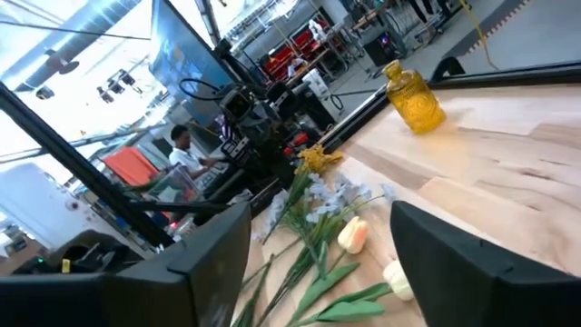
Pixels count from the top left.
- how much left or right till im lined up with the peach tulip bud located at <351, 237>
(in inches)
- Looks like 2.5 in to the right.
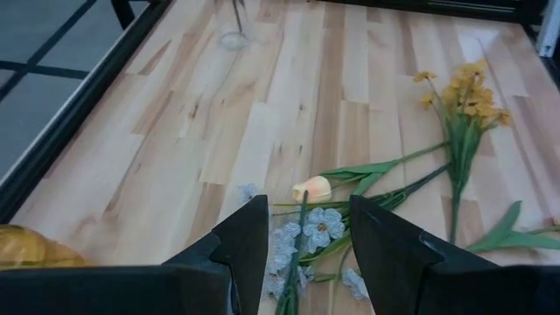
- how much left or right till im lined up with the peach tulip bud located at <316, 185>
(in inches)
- Looks like 1.1 in to the right.
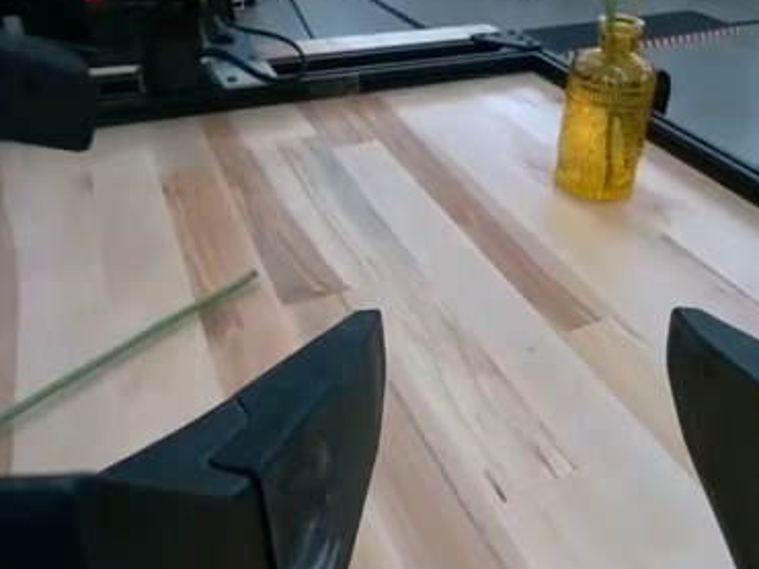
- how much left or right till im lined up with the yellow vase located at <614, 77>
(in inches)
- Looks like 3.7 in to the right.
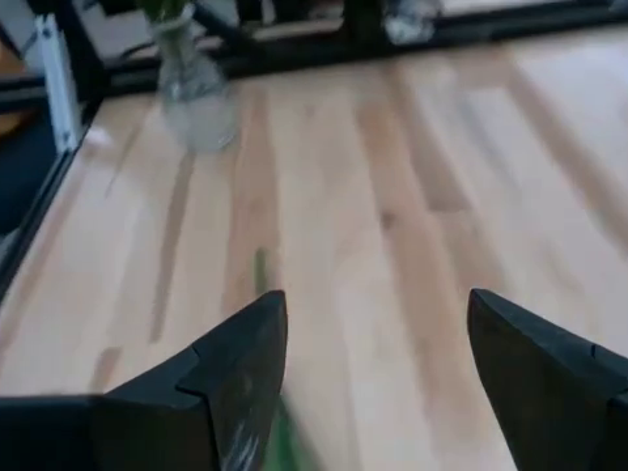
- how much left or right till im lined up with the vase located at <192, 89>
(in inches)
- Looks like 6.3 in to the left.
